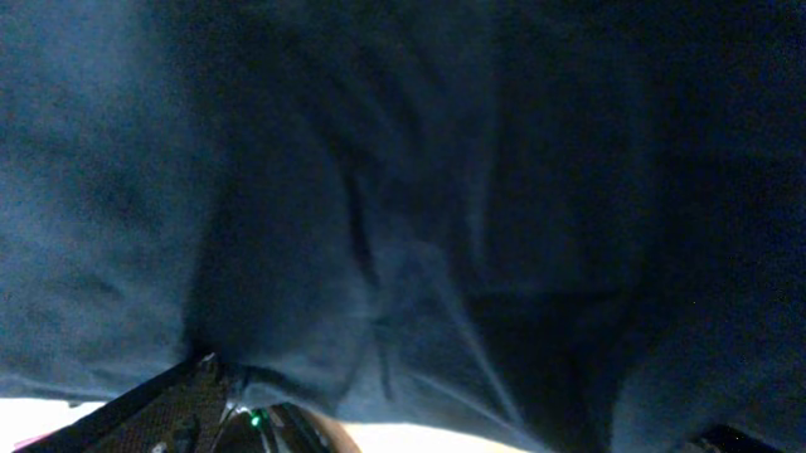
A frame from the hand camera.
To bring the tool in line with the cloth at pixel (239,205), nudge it left.
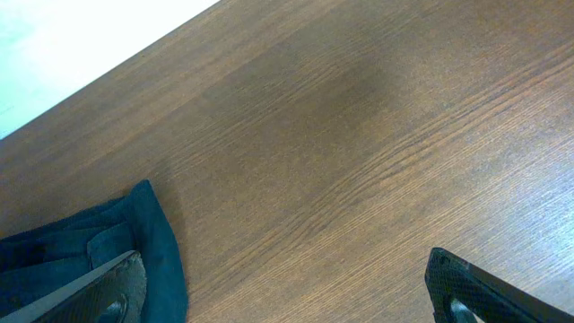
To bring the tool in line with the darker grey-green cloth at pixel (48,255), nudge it left.
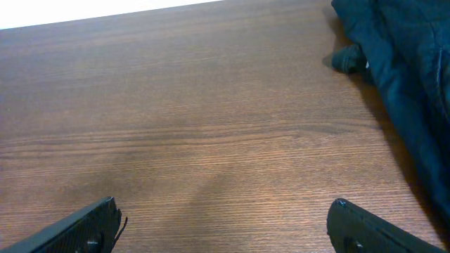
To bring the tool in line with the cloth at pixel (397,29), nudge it right.
